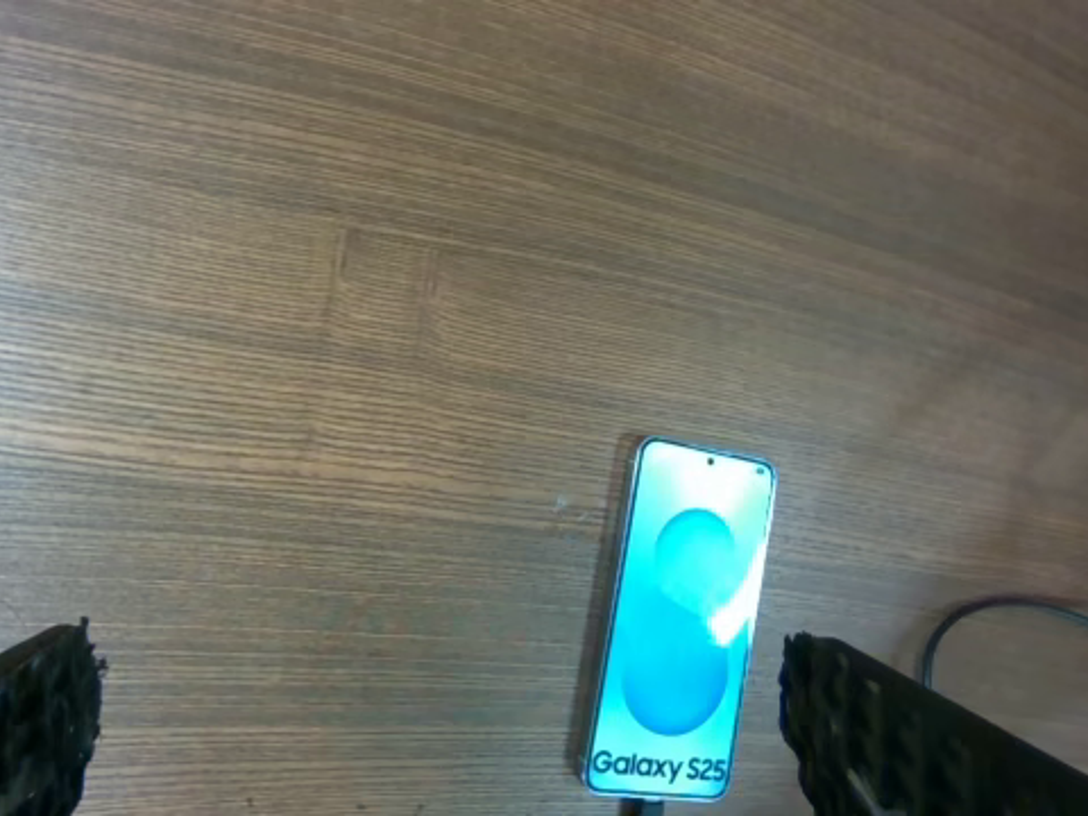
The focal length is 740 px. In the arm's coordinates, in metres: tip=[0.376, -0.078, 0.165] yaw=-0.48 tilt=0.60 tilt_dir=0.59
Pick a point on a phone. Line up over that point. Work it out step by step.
Phone: at (703, 490)
Going straight down, the gripper lands at: (298, 531)
Offset right in the image: about 0.167 m
Offset up in the image: about 0.014 m
Image right, in the arm's axes = (cos(yaw), sin(yaw)) = (cos(-0.48), sin(-0.48)) = (0.887, -0.462)
Image up, in the arm's axes = (-sin(yaw), cos(yaw)) = (0.462, 0.887)
Move = offset right * image right + offset up * image up = 0.167 * (0.887, -0.462) + 0.014 * (0.462, 0.887) = (0.155, -0.065) m
Goal = tip + move = (0.376, -0.078) + (0.155, -0.065) = (0.531, -0.143) m
Length of the move = sqrt(0.155^2 + (-0.065)^2) = 0.168 m
Lined up already (within 0.02 m)? 0.168 >= 0.02, so no
